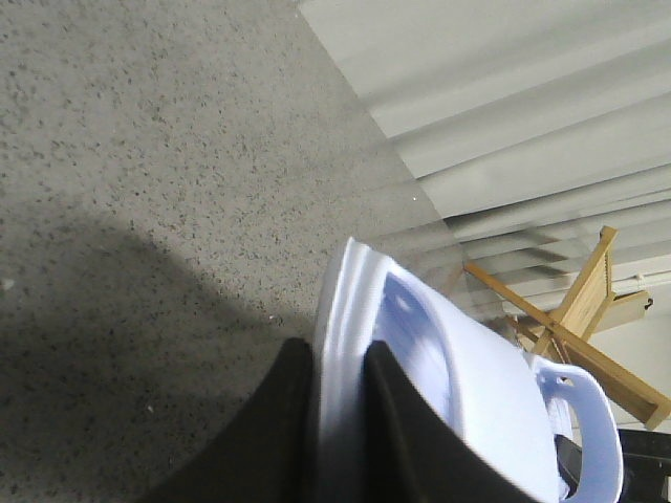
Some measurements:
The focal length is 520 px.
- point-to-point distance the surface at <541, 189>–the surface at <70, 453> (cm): 85.8
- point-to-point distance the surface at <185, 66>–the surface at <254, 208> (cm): 9.4
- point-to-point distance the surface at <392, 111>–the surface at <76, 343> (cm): 53.6
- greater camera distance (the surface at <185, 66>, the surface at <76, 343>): surface at <185, 66>
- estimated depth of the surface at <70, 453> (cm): 18.3
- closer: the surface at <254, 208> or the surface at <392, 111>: surface at <254, 208>
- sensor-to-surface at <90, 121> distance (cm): 22.7
